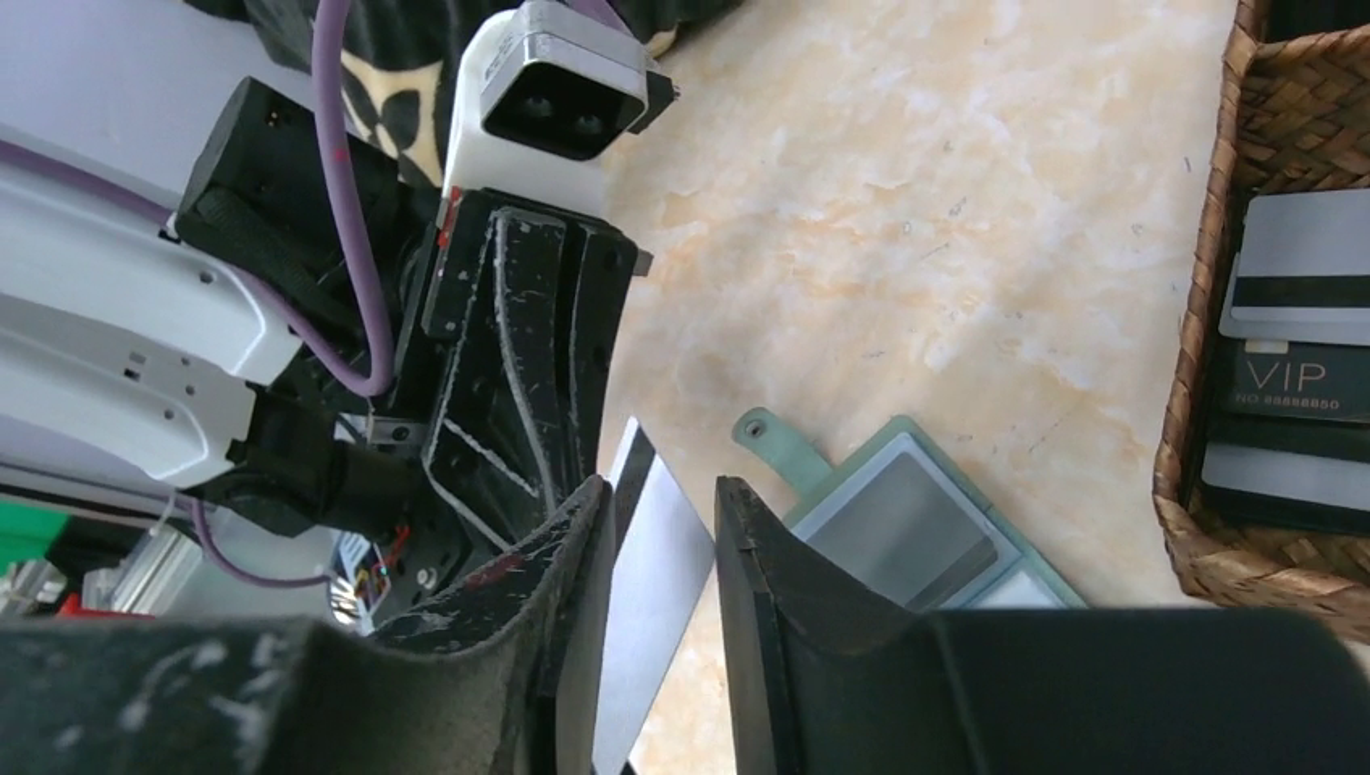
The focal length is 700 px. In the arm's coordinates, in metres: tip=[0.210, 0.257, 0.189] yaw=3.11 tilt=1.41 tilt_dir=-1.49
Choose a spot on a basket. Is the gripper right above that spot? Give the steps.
Basket: pixel (1291, 146)
Going straight down, the gripper lands at: (940, 620)
Error right in the picture ≈ 0.155 m
Error up in the picture ≈ 0.128 m
Picture right, in the arm's axes = (cos(yaw), sin(yaw)) = (cos(3.11), sin(3.11)) = (-1.000, 0.032)
Picture up, in the arm's axes = (-sin(yaw), cos(yaw)) = (-0.032, -1.000)
Move = error right × picture right + error up × picture up = 0.155 × (-1.000, 0.032) + 0.128 × (-0.032, -1.000) = (-0.159, -0.123) m
New position = tip + move = (0.210, 0.257) + (-0.159, -0.123) = (0.051, 0.134) m
Length of the move = √((-0.159)² + (-0.123)²) = 0.201 m
Lined up (within 0.02 m)? 0.201 ≥ 0.02, so no
